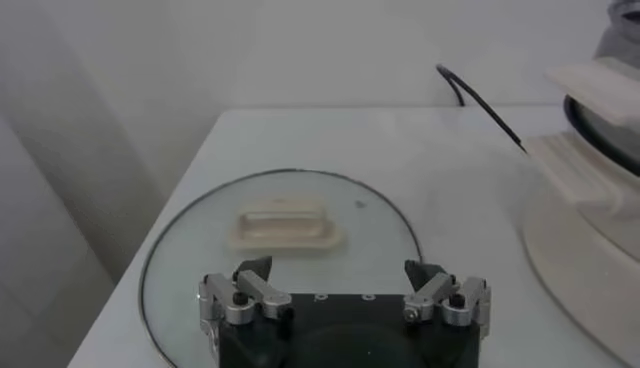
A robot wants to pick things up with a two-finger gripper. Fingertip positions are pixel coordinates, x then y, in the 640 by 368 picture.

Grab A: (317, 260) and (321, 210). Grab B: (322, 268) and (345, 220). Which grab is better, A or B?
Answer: A

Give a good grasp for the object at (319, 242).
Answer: [[303, 258], [329, 213]]

